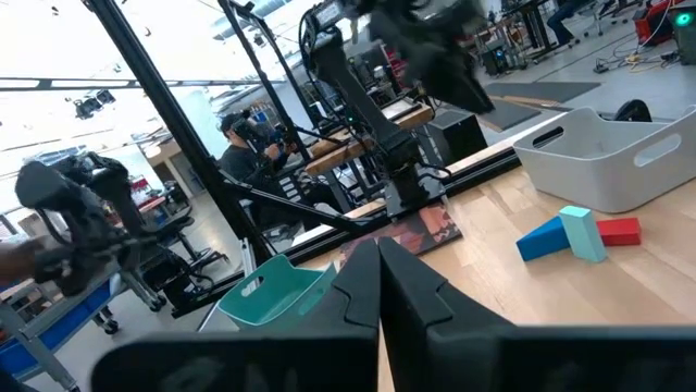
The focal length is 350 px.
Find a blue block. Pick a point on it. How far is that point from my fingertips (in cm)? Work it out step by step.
Where the fingertips would meet: pixel (380, 252), depth ≈ 10.9 cm
Blue block: pixel (545, 241), depth ≈ 41.6 cm
Ahead = object depth - fingertip depth = 41.6 - 10.9 = 30.7 cm
Right of the fingertips ≈ 22.6 cm
Down from the fingertips ≈ 3.9 cm
Distance = sqrt(ahead^2 + right^2 + down^2) = sqrt(30.7^2 + 22.6^2 + 3.9^2) = 38.3 cm
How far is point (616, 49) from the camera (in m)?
4.125
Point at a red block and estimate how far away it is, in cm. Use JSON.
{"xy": [620, 230], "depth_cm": 37.8}
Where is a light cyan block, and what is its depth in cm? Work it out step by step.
Pixel: (576, 216)
Opposite edges: (572, 206), (593, 261)
Apparent size = sqrt((593 - 572)^2 + (261 - 206)^2) = 59 px
Real size ≈ 6.6 cm
Depth = focal length * real size / apparent size = 350 * 6.6 / 59 = 39.2 cm
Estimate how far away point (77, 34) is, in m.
3.173
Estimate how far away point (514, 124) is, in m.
3.396
